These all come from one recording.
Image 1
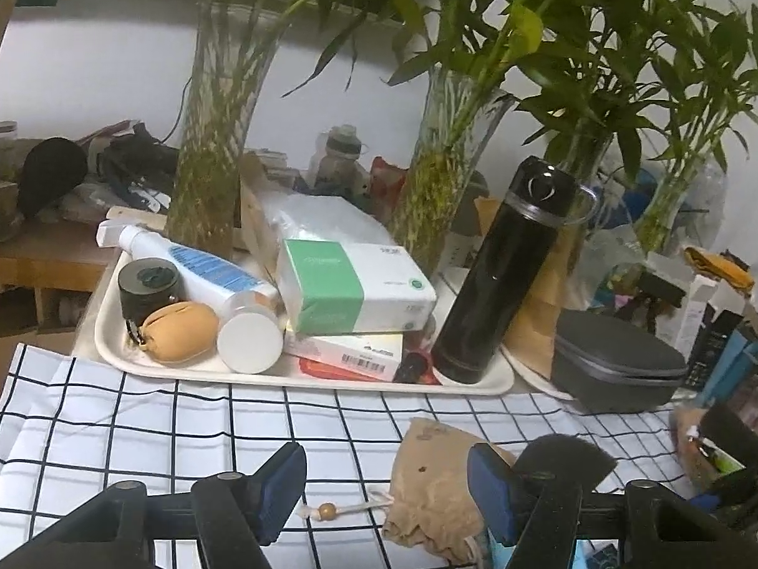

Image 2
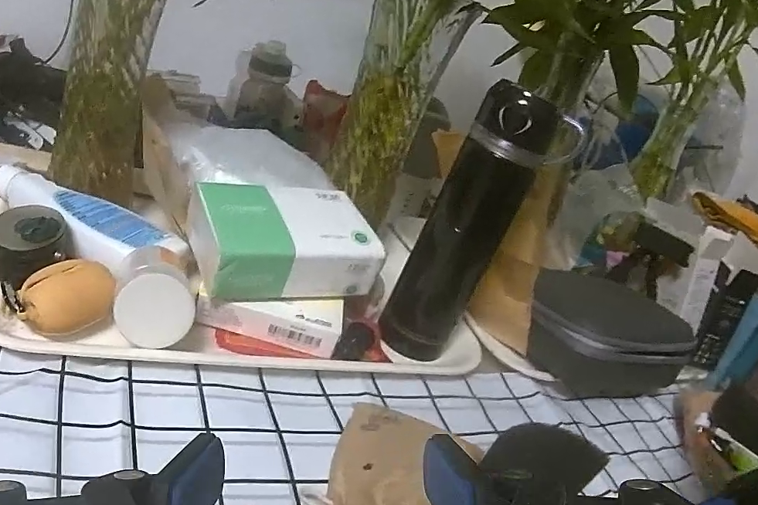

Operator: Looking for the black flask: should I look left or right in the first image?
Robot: right
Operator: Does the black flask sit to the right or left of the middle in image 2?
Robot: right
